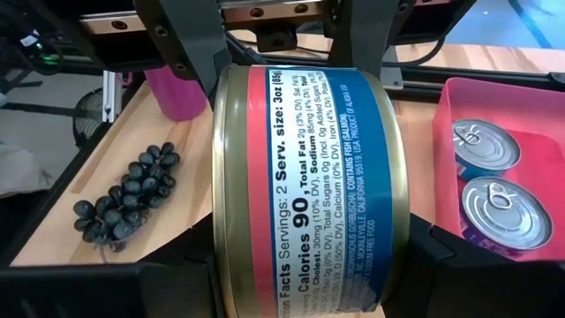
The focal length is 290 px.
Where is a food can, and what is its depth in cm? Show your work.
Pixel: (311, 182)
Opposite edges: (213, 191), (407, 191)
Size in pixels = 407 - 213 = 194 px
Actual size ≈ 4.6 cm
Depth = focal length × actual size / size in pixels = 290 × 4.6 / 194 = 6.9 cm
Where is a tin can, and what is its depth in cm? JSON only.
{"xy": [507, 224], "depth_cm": 29.4}
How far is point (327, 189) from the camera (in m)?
0.066
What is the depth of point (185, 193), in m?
0.365
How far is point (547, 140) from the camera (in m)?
0.404
